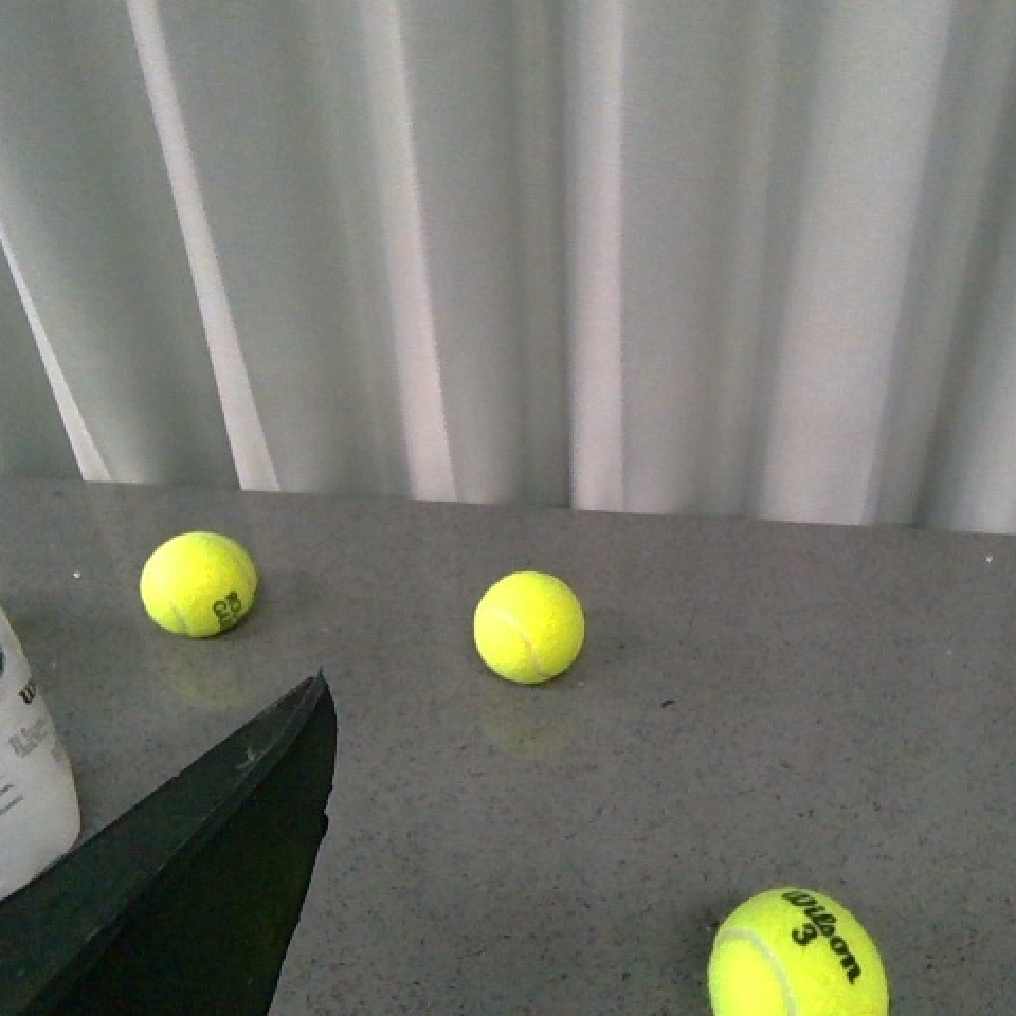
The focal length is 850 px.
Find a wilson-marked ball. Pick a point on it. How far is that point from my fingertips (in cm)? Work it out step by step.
Where the fingertips would meet: pixel (670, 707), depth ≈ 10.0 cm
Wilson-marked ball: pixel (794, 959), depth ≈ 30.1 cm
Ahead = object depth − fingertip depth = 30.1 − 10.0 = 20.1 cm
Right of the fingertips ≈ 6.1 cm
Down from the fingertips ≈ 13.6 cm
Straight-line distance = √(ahead² + right² + down²) = √(20.1² + 6.1² + 13.6²) = 25.0 cm
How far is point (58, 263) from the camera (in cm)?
63.2
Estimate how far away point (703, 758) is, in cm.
47.1
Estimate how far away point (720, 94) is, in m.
0.566
